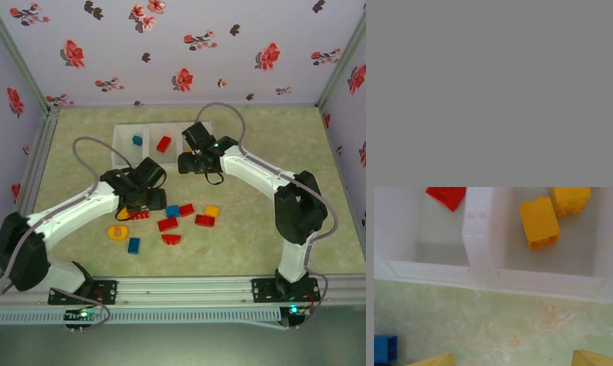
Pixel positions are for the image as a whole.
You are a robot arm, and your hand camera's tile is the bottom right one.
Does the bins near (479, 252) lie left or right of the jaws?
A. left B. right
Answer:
A
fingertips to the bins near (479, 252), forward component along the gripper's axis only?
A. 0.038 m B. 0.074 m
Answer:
B
